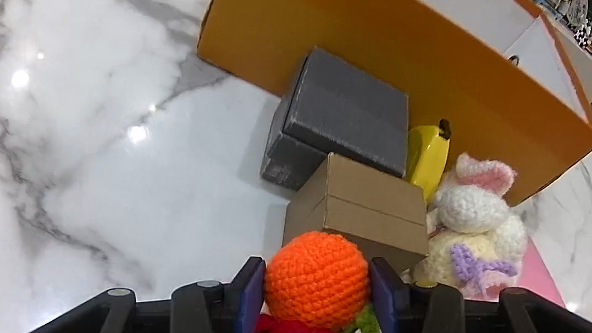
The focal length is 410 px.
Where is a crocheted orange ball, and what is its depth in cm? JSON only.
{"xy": [316, 282], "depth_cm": 12.3}
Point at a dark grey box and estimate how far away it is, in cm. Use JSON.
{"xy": [337, 108], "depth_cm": 22.4}
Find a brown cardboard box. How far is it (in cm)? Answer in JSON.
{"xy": [377, 210], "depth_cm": 19.5}
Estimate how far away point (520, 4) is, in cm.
40.1
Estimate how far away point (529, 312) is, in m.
0.09
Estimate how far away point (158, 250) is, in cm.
19.4
